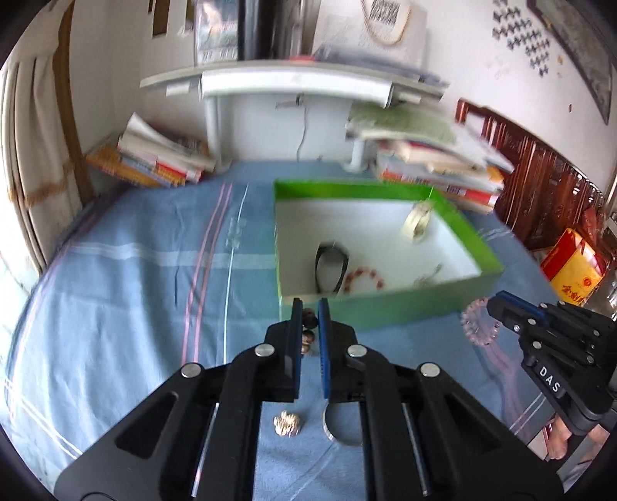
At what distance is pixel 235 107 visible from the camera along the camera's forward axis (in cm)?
48.6

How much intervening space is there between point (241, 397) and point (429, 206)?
0.37m

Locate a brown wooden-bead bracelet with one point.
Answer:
(309, 334)

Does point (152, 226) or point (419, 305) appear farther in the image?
point (152, 226)

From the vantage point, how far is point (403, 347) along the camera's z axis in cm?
22.7

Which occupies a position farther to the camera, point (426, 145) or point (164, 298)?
point (426, 145)

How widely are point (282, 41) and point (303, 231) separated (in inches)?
12.56

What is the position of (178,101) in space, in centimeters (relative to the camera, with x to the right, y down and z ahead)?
(-31.8, -35.1, 43.9)

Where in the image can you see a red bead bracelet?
(364, 276)

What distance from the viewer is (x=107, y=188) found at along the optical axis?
41.2 cm

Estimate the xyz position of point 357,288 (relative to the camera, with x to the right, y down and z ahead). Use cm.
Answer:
(6.0, 5.3, 28.1)

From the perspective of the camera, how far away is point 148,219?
355 mm

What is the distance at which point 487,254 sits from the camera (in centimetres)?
25.1

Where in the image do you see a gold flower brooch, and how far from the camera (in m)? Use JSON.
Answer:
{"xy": [287, 424], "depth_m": 0.155}

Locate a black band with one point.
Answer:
[331, 268]

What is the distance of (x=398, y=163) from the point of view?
15.69 inches

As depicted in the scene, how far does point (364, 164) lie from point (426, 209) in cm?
27.5

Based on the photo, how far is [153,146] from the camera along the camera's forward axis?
1.180 ft

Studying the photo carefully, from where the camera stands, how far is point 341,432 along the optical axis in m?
0.16

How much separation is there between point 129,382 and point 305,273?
25.0cm

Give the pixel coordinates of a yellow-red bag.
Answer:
[571, 266]

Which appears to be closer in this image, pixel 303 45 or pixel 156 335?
pixel 156 335

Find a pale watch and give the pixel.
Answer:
[417,224]
